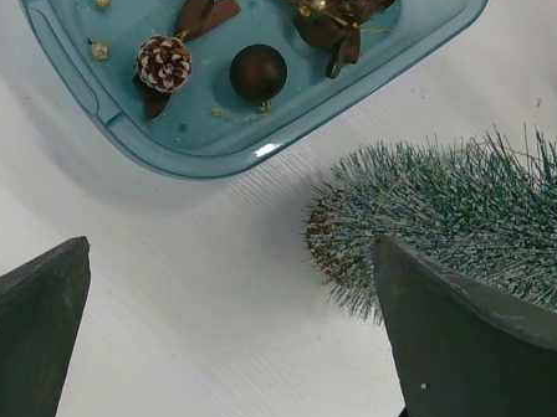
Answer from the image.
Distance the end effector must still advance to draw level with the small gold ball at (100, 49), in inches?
Approximately 10.1 inches.
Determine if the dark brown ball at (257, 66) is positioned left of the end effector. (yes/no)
No
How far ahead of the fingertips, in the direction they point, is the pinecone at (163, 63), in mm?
232 millimeters along the approach axis.
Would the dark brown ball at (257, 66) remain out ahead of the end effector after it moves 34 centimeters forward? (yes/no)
No
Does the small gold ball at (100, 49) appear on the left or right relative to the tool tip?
It's left for the small gold ball at (100, 49).
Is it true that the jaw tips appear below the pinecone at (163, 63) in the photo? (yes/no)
Yes.
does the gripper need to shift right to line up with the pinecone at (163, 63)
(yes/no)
No
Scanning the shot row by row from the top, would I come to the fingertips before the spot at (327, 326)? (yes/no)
Yes.
